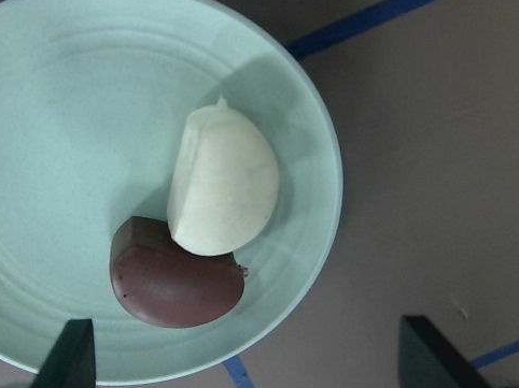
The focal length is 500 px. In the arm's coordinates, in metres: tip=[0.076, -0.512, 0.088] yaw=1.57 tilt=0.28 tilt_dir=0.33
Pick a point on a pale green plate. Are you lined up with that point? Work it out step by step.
Pale green plate: pixel (34, 133)
Spot straight below the gripper: (220, 236)
Error right in the image: about -0.080 m
Error up in the image: about 0.037 m
Image right, in the arm's axes = (cos(yaw), sin(yaw)) = (cos(1.57), sin(1.57)) = (0.001, 1.000)
Image up, in the arm's axes = (-sin(yaw), cos(yaw)) = (-1.000, 0.001)
Move = error right * image right + error up * image up = -0.080 * (0.001, 1.000) + 0.037 * (-1.000, 0.001) = (-0.037, -0.080) m
Goal = tip + move = (0.076, -0.512) + (-0.037, -0.080) = (0.039, -0.592) m
Length of the move = sqrt((-0.037)^2 + (-0.080)^2) = 0.088 m
Lined up (within 0.02 m)? 0.088 >= 0.02, so no
